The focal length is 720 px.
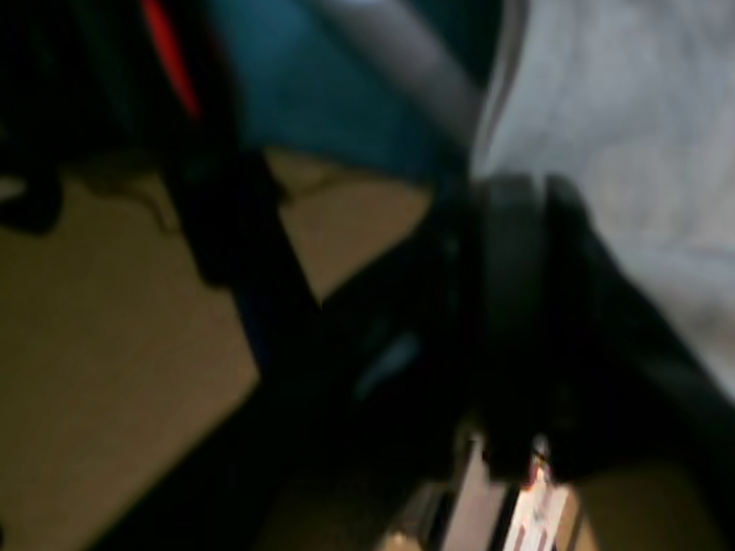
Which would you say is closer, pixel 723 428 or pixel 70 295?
pixel 723 428

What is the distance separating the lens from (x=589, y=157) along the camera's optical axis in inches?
5.79

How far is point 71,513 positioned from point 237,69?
0.92 meters

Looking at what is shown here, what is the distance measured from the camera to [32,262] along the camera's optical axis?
0.93 metres

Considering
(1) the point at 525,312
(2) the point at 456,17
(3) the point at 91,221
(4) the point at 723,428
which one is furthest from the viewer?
(3) the point at 91,221

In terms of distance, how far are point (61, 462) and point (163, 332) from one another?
0.646 feet

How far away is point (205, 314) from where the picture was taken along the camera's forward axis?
919mm

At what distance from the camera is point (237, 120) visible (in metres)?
0.14

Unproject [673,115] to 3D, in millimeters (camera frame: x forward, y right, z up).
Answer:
(148, 67, 35)

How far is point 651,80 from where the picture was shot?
0.15 m

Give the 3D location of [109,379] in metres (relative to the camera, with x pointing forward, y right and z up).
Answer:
(0.927, -0.299, -0.125)

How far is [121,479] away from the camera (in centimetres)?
93.2

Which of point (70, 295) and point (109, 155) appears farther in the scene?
point (70, 295)

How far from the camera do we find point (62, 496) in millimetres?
935

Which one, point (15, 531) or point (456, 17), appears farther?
point (15, 531)

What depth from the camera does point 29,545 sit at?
93.9 centimetres

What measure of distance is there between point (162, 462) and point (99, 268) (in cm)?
24.5

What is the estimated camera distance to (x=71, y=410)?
36.64 inches

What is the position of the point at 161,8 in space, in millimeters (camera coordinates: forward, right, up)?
(142, -37, 49)

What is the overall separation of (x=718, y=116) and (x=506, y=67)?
0.159ft

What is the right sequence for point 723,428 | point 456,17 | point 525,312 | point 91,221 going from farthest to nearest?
point 91,221 → point 456,17 → point 525,312 → point 723,428

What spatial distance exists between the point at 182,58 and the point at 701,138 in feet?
0.35

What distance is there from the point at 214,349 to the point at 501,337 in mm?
850
